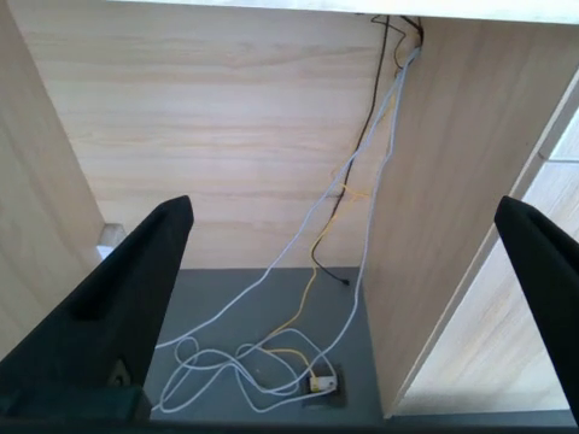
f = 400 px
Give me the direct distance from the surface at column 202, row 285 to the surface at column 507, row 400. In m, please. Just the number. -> 0.935
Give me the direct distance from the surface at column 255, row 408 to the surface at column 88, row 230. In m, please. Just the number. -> 0.660
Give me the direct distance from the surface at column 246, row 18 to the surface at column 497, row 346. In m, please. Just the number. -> 0.816
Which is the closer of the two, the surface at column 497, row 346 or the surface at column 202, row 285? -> surface at column 497, row 346
